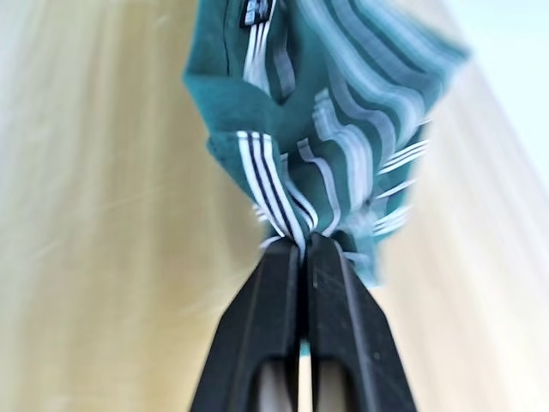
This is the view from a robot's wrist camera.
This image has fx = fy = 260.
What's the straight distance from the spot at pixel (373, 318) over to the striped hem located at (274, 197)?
Approx. 45mm.

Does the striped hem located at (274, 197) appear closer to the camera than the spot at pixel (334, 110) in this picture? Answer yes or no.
Yes.

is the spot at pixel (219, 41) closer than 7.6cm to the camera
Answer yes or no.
No.

